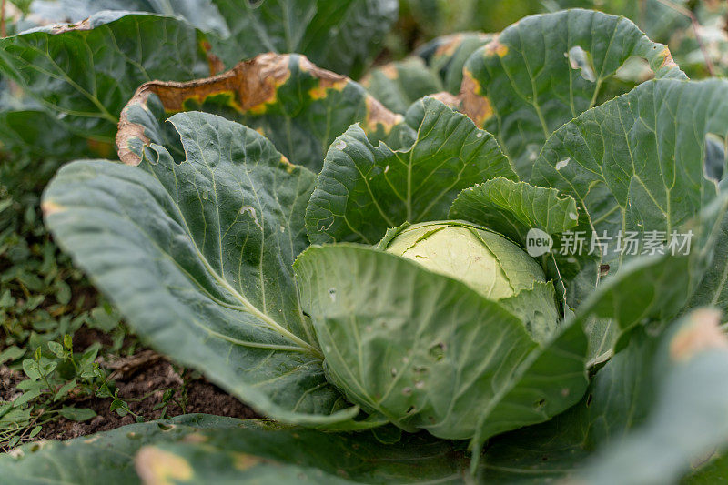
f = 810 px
<question>Do you think the leaf with brown spots at (x=261, y=108) or the pale green cabbage core is closer to the camera?</question>
<answer>pale green cabbage core</answer>
<question>Could you check if the outer cabbage leaf at (x=204, y=260) is closer to the camera than 900 millimeters?</question>
<answer>yes</answer>
<question>For my depth test, please say which of the point at (x=293, y=386) and the point at (x=241, y=39) is the farther object.</question>
<answer>point at (x=241, y=39)</answer>
<question>I'm trying to tell which is farther from the camera, the point at (x=96, y=336) or the point at (x=224, y=178).</question>
<answer>point at (x=96, y=336)</answer>
<question>How long would a straight line from the pale green cabbage core at (x=470, y=257) to the outer cabbage leaf at (x=204, y=260) be? I need it in millimeters. Digits only.</question>
<answer>220</answer>
<question>What is the direct line distance between the point at (x=293, y=386) and the leaf with brown spots at (x=261, y=108)? I need it in millimeters. Digits only.</question>
<answer>325</answer>
